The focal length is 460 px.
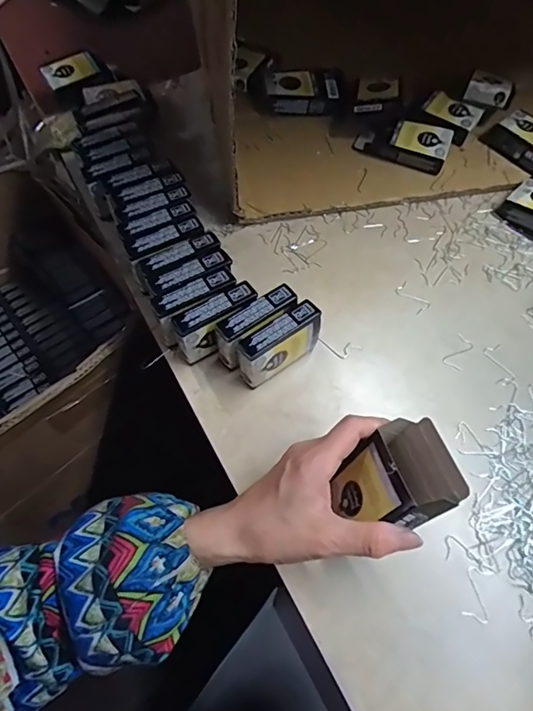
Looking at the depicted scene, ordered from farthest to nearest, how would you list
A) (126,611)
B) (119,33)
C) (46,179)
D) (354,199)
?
(119,33) > (46,179) > (354,199) > (126,611)

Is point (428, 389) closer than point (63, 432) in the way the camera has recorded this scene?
Yes

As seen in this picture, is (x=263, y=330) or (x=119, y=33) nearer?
(x=263, y=330)

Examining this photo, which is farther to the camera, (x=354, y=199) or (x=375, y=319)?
(x=354, y=199)

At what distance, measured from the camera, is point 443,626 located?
0.328 meters

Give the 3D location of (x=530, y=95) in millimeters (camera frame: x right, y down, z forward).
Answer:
(327, -322, 576)

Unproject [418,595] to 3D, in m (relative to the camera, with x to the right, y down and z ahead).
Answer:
(0.108, 0.170, 0.335)

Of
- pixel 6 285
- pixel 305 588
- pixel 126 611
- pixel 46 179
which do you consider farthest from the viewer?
pixel 6 285

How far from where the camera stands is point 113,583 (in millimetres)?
287

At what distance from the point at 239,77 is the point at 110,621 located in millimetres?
563

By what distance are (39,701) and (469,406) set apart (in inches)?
15.48

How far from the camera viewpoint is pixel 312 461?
0.305 meters

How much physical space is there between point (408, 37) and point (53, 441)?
2.604 feet

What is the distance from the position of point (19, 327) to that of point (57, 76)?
0.356 metres

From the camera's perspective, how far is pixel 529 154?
1.679 feet

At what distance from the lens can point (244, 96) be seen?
0.543 meters

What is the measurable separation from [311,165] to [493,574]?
1.410 feet

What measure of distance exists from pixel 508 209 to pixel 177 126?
0.383m

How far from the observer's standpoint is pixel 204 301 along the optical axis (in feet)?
1.242

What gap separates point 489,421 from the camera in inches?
15.80

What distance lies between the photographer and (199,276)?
1.276 feet

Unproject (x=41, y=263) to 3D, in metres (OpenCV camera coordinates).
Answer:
(-0.365, -0.149, 0.739)

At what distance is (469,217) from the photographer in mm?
501
